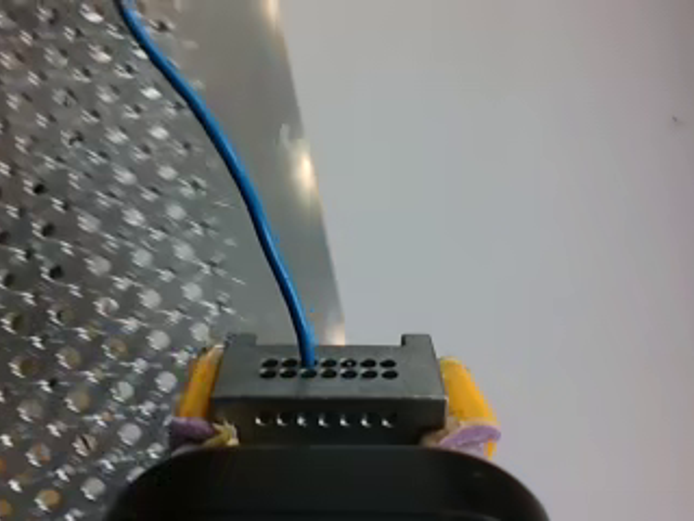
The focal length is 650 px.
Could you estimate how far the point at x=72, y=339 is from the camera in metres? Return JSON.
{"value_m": 0.296}

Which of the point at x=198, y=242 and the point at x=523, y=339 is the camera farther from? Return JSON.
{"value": "point at x=523, y=339"}

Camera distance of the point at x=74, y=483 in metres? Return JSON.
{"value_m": 0.289}

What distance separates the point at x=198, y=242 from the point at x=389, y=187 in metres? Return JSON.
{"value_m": 0.112}

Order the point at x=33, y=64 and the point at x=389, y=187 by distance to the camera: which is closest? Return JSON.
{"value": "point at x=33, y=64"}

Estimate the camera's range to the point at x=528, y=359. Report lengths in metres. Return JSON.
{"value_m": 0.377}

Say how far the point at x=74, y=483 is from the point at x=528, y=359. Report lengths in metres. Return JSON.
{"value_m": 0.247}

